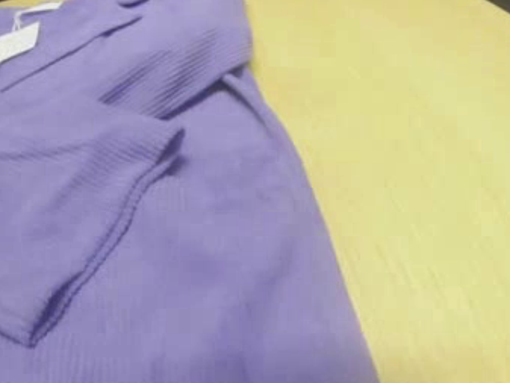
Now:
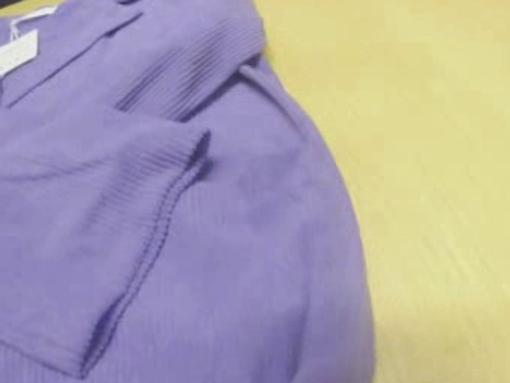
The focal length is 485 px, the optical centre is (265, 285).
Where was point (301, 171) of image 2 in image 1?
[270, 177]
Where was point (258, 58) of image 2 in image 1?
[242, 68]
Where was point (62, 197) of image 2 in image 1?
[37, 177]
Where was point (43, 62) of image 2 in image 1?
[39, 54]
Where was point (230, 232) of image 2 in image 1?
[190, 225]
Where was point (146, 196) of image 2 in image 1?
[115, 184]
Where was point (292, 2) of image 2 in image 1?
[286, 19]
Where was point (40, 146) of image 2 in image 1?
[24, 128]
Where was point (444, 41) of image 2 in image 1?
[426, 69]
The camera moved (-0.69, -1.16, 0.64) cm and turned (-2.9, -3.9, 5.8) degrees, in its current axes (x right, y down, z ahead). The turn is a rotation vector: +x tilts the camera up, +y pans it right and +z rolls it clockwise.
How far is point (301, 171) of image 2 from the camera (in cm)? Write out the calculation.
In image 1: (270, 177)
Lens distortion: too large to triangulate
Depth by eye: about 20.9 cm
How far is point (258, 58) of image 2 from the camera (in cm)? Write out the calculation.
In image 1: (242, 68)
Lens distortion: too large to triangulate
Depth by eye: about 26.4 cm
